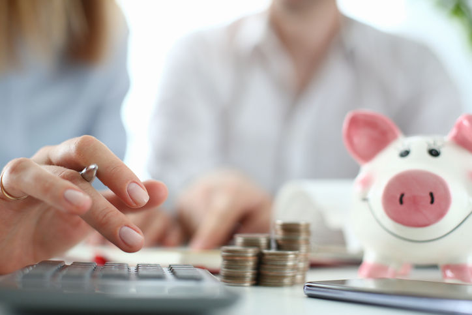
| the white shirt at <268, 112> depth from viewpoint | 92.0 cm |
